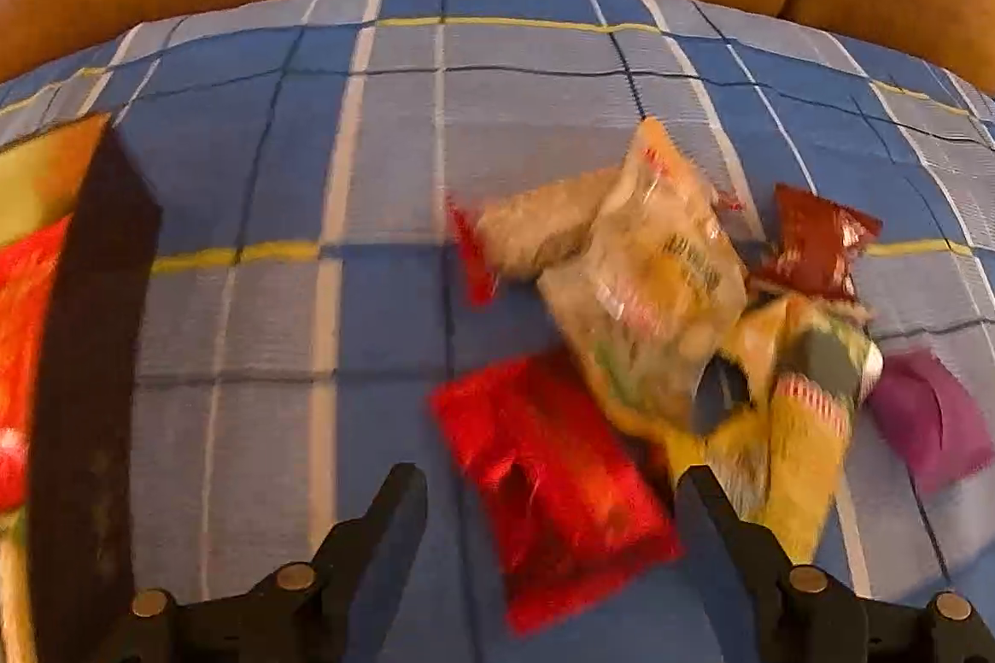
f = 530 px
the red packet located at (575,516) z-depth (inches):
5
